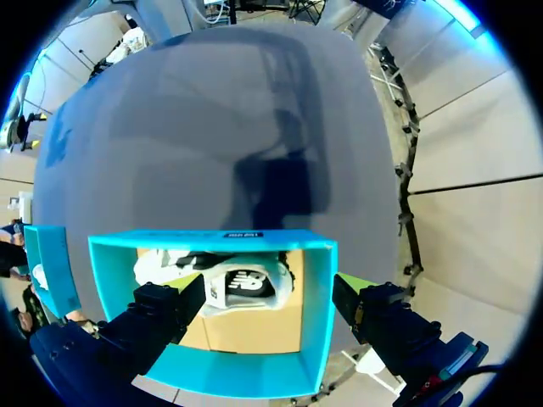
the white shoe at (242,286) observed depth: 26.8 cm
the point at (334,259) vs the point at (229,63) nearer: the point at (334,259)
estimated depth of the point at (215,234): 26.6 cm
estimated depth of the point at (229,250): 18.7 cm
